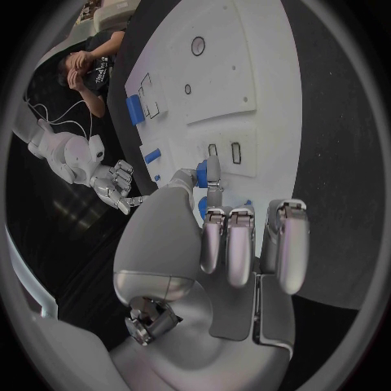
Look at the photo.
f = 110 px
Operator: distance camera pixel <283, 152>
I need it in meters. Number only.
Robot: 0.102
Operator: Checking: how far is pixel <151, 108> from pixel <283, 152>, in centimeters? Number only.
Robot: 22.7
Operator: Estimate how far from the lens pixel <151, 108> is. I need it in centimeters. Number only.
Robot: 18.1
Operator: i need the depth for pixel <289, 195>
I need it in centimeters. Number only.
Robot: 11.7
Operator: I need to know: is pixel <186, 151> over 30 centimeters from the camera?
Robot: nope
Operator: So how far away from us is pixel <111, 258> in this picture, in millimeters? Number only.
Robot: 756
